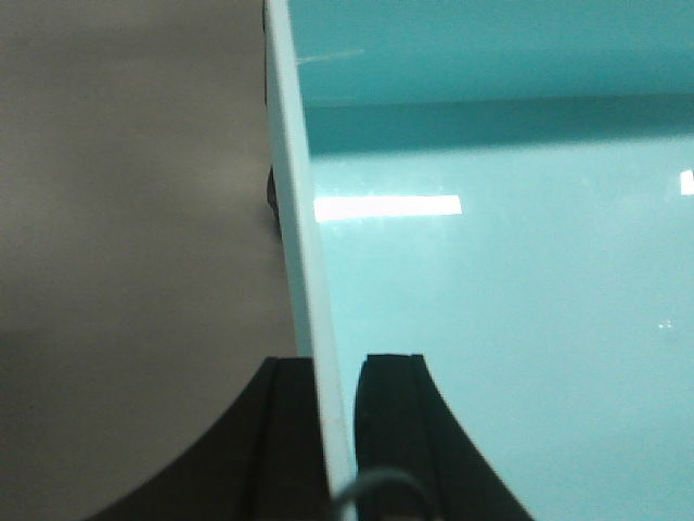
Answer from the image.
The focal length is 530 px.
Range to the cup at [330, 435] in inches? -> No cup in this image
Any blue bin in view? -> Yep
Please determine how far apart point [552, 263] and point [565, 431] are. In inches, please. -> 2.6
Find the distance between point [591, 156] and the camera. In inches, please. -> 9.4
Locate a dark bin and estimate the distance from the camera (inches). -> No dark bin visible
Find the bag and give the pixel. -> Not found
